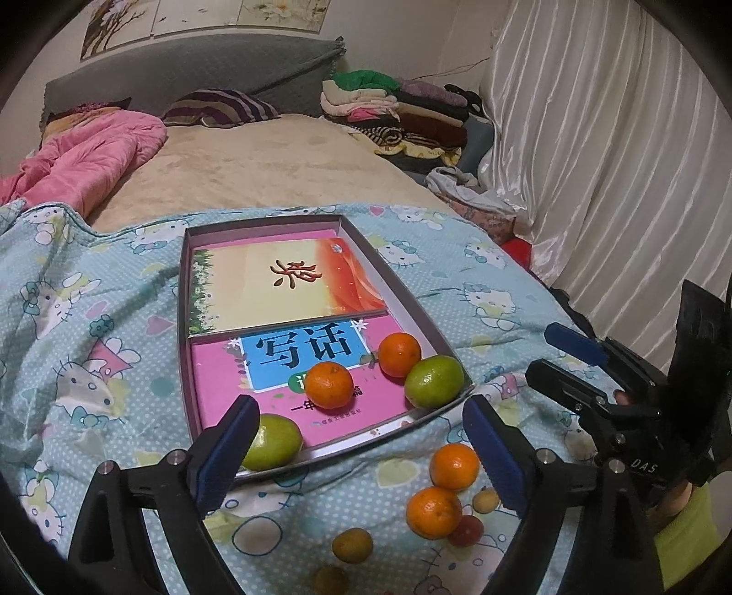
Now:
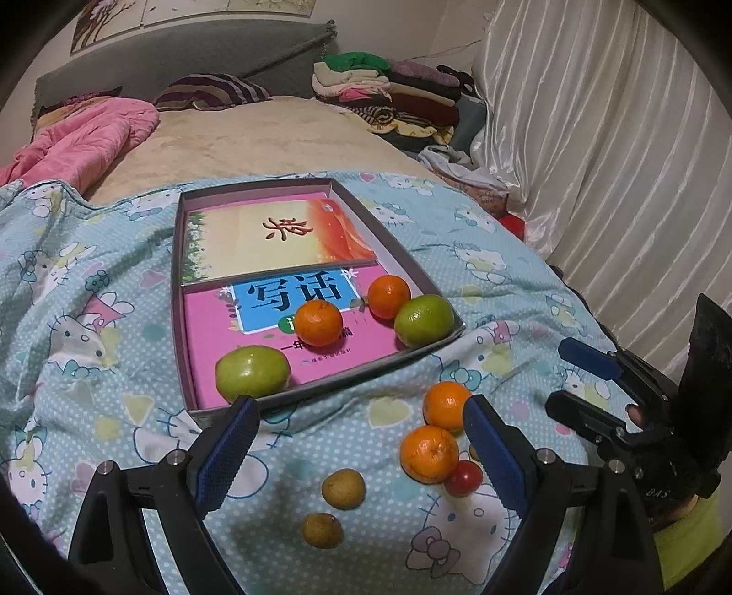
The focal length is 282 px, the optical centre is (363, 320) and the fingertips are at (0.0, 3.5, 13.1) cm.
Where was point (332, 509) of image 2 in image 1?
[341, 563]
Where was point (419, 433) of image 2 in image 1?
[426, 494]
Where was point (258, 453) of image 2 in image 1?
[271, 515]
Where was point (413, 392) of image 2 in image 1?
[421, 453]
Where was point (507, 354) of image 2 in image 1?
[513, 407]
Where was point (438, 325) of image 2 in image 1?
[447, 389]
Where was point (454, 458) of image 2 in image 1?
[457, 517]
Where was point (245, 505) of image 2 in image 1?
[260, 561]
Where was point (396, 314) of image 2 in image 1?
[406, 374]
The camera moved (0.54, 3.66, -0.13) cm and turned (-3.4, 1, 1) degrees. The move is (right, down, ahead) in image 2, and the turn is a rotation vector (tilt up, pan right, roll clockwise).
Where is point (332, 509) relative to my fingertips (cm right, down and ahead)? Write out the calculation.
Same point in image 1: (341, 563)
Lens distortion: too large to triangulate
Estimated depth ≈ 14.7 cm
Right of the camera ≈ -1.9 cm
Down from the camera ≈ 11.9 cm
From the fingertips = (right, down, depth) - fingertips = (-1.9, 11.9, 14.7) - (0.0, 3.5, 13.1) = (-1.9, 8.4, 1.6) cm
Between the fingers? no
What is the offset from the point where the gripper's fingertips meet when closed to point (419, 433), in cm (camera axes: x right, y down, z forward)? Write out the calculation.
Same point in image 1: (426, 494)
Lens distortion: too large to triangulate
Estimated depth ≈ 17.5 cm
Right of the camera ≈ 3.8 cm
Down from the camera ≈ 7.5 cm
From the fingertips = (right, down, depth) - fingertips = (3.8, 7.5, 17.5) - (0.0, 3.5, 13.1) = (3.8, 4.0, 4.4) cm
Between the fingers? no
